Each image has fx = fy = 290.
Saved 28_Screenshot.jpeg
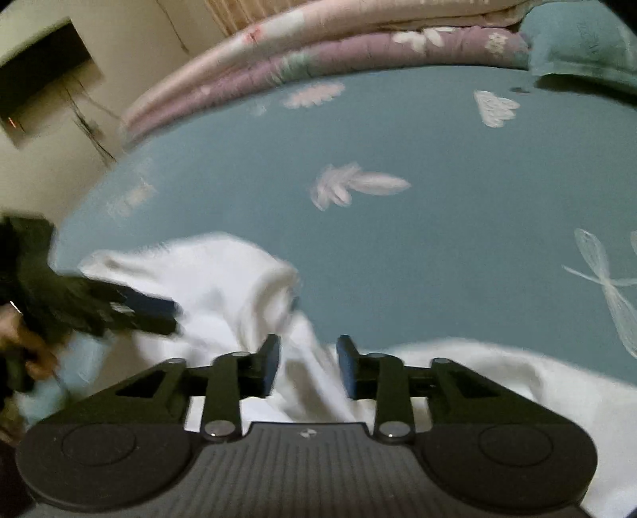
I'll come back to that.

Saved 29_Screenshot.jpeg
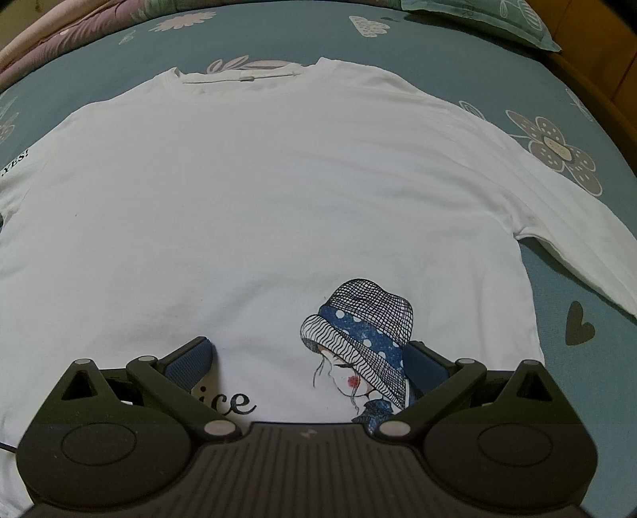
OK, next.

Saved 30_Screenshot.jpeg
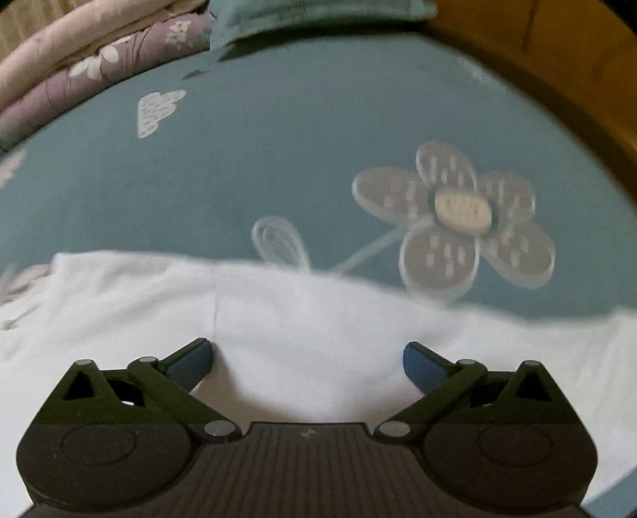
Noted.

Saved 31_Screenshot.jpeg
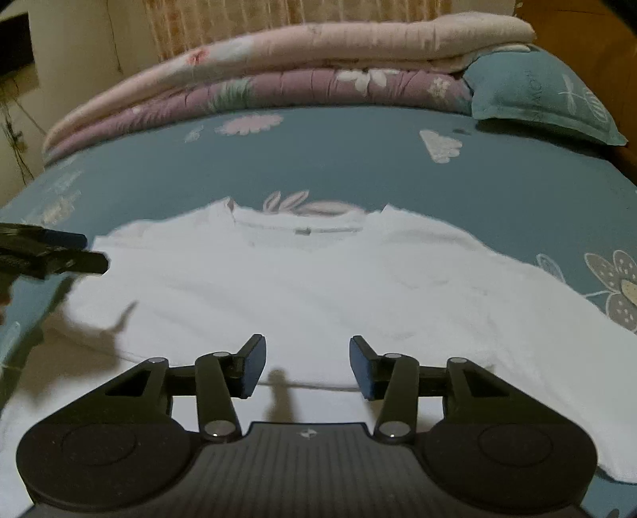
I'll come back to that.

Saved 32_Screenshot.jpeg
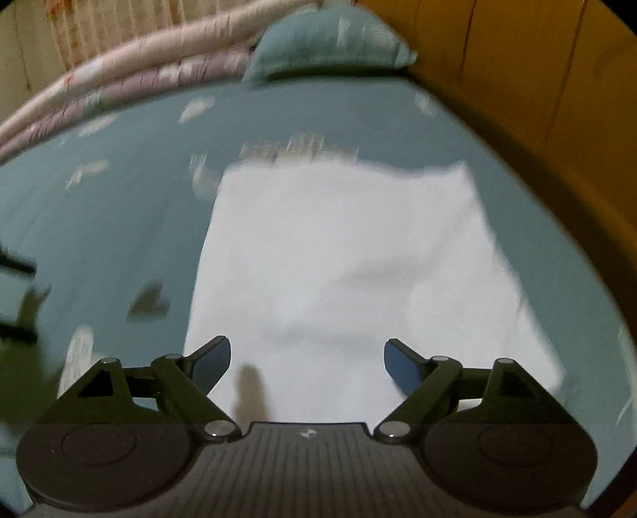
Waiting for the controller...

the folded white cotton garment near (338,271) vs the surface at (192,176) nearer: the folded white cotton garment near (338,271)
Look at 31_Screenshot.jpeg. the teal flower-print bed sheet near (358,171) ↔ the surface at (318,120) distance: 26.4cm
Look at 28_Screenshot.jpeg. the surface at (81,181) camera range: 140.3cm
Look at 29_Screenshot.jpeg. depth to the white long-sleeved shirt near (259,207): 18.1cm
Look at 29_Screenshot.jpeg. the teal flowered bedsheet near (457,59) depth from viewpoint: 33.6cm
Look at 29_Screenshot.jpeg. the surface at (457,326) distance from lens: 14.9cm
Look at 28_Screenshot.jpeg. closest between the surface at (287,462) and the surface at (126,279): the surface at (287,462)
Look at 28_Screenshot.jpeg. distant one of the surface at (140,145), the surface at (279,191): the surface at (140,145)
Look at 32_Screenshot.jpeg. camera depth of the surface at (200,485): 4.1cm
